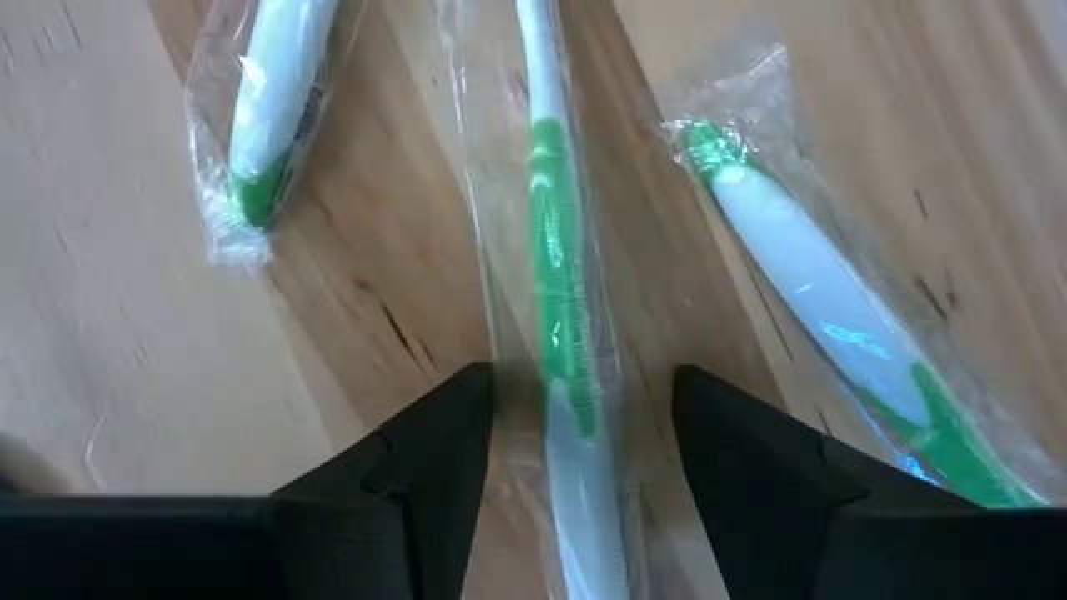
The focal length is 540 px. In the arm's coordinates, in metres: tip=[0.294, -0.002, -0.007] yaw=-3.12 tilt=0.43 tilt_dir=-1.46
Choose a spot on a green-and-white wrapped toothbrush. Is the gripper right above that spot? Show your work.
Green-and-white wrapped toothbrush: pixel (559, 334)
Spot straight below the gripper: (587, 398)
Error right in the picture: about -0.005 m
Error up in the picture: about 0.013 m
Picture right, in the arm's axes = (cos(yaw), sin(yaw)) = (cos(-3.12), sin(-3.12)) = (-1.000, -0.022)
Picture up, in the arm's axes = (-sin(yaw), cos(yaw)) = (0.022, -1.000)
Move = error right * picture right + error up * picture up = -0.005 * (-1.000, -0.022) + 0.013 * (0.022, -1.000) = (0.005, -0.013) m
New position = tip + move = (0.294, -0.002) + (0.005, -0.013) = (0.299, -0.015) m
Distance to move = sqrt(0.005^2 + (-0.013)^2) = 0.014 m
Lined up (within 0.02 m)? 0.014 < 0.02, so yes
